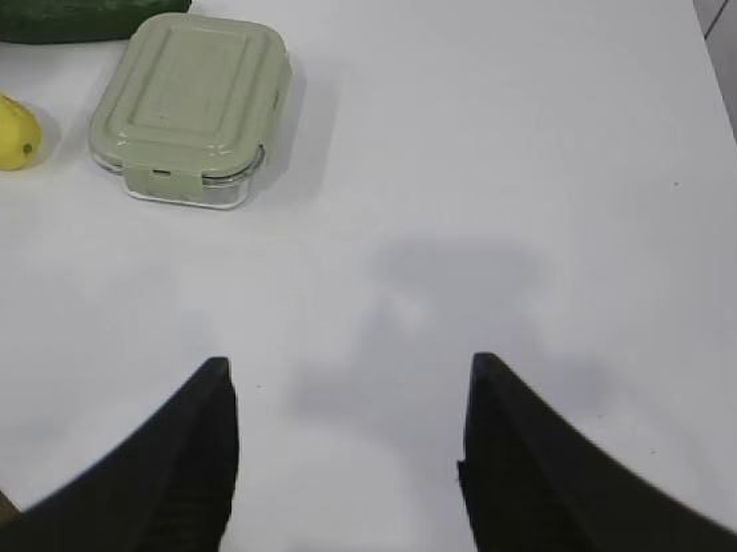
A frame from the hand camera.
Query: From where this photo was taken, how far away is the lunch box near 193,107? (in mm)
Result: 394mm
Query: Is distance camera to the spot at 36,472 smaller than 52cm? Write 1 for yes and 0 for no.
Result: 1
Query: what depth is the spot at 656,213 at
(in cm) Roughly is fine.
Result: 46cm
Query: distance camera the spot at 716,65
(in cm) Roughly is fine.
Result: 75cm
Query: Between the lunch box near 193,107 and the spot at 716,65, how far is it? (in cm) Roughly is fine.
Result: 63cm
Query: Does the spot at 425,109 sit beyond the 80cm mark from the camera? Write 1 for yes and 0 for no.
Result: 0
